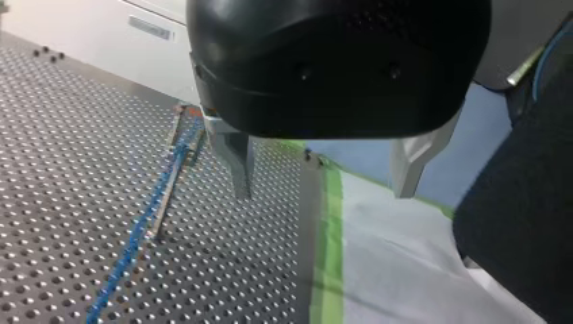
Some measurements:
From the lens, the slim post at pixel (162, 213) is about 0.456 metres away.
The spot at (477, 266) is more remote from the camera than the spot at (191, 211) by 0.236 metres.
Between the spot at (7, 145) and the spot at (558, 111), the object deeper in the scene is the spot at (558, 111).
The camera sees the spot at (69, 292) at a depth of 0.372 metres.
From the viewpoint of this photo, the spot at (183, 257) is 0.464 metres away.
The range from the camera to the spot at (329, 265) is 0.552 metres.
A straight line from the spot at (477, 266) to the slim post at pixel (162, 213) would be 0.596 metres long.
